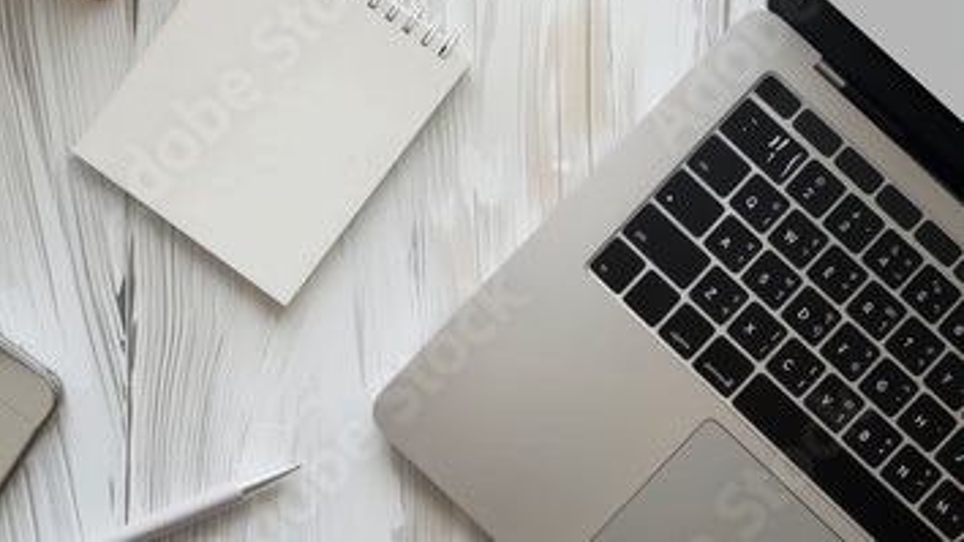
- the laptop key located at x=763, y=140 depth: 86.1 cm
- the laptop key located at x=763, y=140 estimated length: 3.0 cm
